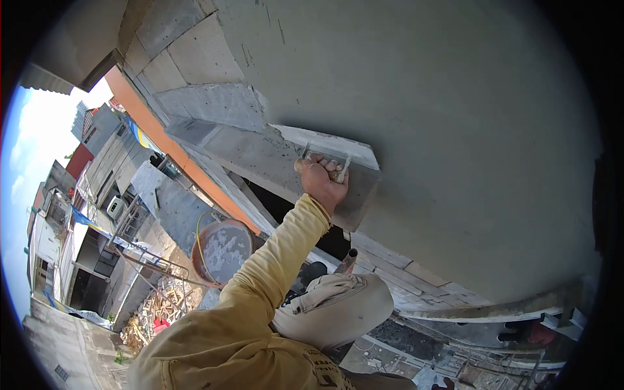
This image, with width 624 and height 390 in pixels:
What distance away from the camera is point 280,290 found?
30.9 centimetres

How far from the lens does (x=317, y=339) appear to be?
37.0cm

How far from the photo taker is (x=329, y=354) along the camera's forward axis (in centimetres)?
57.1

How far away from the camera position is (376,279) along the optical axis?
387mm

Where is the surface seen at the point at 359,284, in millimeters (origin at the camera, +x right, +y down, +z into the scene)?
(114, 164, 376)

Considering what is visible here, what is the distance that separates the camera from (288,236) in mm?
326

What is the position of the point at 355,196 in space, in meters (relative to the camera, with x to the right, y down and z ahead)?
(0.110, -0.017, 0.415)

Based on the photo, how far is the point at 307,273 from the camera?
70.7 centimetres

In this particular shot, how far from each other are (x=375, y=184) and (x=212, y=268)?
2.090ft

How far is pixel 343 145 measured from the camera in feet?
1.188

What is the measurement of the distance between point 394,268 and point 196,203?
1.150 meters

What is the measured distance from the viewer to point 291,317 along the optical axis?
39.0 centimetres

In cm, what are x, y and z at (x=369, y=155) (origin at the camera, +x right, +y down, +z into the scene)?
(12.1, -9.0, 34.5)

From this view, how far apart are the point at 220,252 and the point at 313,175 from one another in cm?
53.0

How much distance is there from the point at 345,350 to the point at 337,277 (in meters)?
0.391

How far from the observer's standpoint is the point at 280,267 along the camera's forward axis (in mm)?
307
